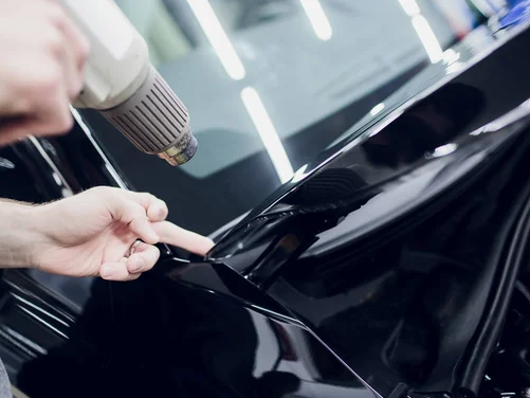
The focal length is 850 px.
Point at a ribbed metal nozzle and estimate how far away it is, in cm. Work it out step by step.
Location: (156, 121)
Endpoints: (132, 94), (189, 159)
Span in pixels = √((189 - 132)² + (159 - 94)²) = 86 px
Physical span ≈ 9.0 cm
Distance from the camera = focal length × physical span / span in pixels = 850 × 9.0 / 86 = 89.0 cm
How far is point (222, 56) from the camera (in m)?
1.14
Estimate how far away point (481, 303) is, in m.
0.89
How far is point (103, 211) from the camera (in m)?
1.00
